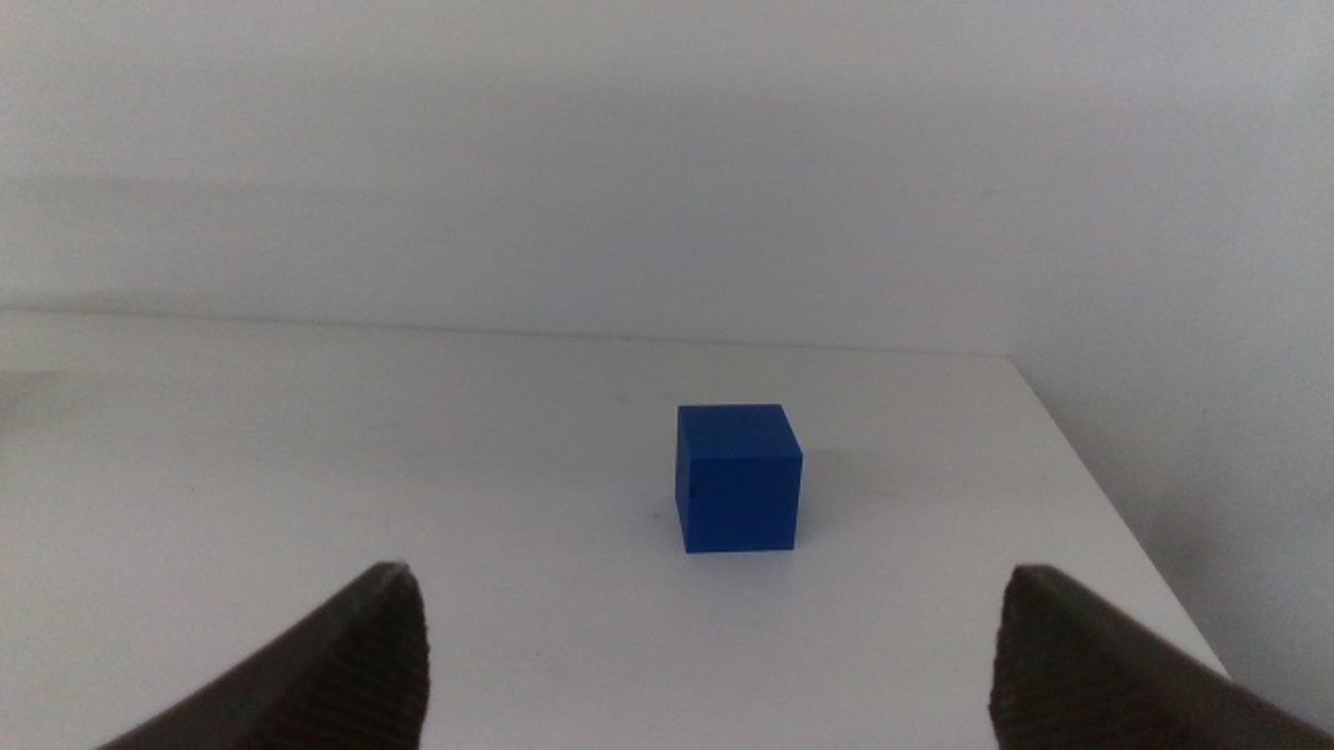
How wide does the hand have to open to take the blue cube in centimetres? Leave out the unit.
5.6

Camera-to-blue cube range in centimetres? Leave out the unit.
41.3

